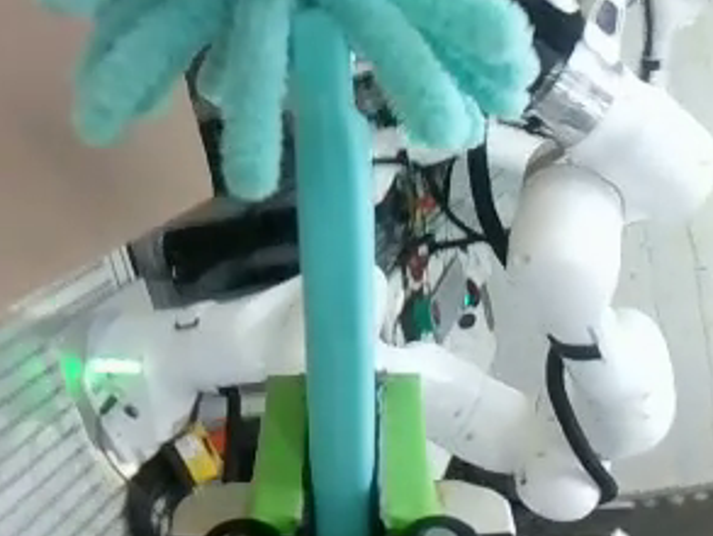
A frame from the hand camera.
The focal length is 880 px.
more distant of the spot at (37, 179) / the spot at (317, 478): The spot at (37, 179)
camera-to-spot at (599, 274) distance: 0.73 m
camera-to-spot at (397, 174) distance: 2.27 m
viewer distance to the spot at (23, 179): 0.89 m
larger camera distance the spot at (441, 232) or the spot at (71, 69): The spot at (441, 232)
